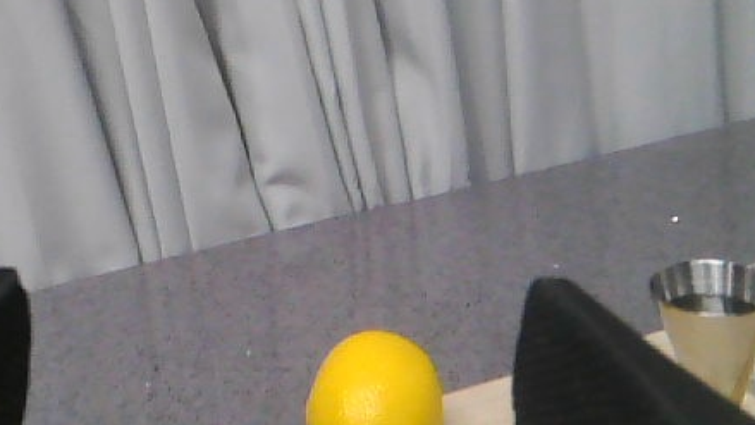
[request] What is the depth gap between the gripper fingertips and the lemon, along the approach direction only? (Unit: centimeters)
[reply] 22.8 centimetres
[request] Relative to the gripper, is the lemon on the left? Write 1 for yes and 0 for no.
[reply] 0
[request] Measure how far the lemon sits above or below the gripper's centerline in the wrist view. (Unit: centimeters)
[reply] down by 20.4 centimetres
